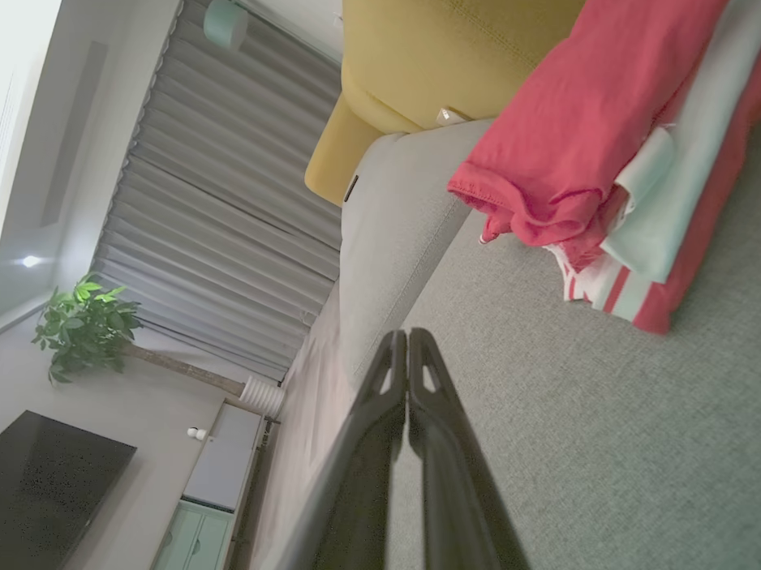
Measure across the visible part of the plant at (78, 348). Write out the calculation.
Actual span ≈ 78.3 cm
Edges: (64, 383), (104, 288)
Apparent span = √((104 − 64)² + (383 − 288)²) = 103 px
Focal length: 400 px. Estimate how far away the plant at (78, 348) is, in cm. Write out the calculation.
Distance from the camera = focal length × actual span ÷ apparent span = 400 × 78.3 ÷ 103 = 304.1 cm
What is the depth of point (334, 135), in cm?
271.1
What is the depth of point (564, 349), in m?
0.205
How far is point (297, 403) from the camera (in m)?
2.990
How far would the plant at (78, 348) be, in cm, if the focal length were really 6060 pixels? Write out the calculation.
Distance from the camera = focal length × actual span ÷ apparent span = 6060 × 78.3 ÷ 103 = 4606.8 cm
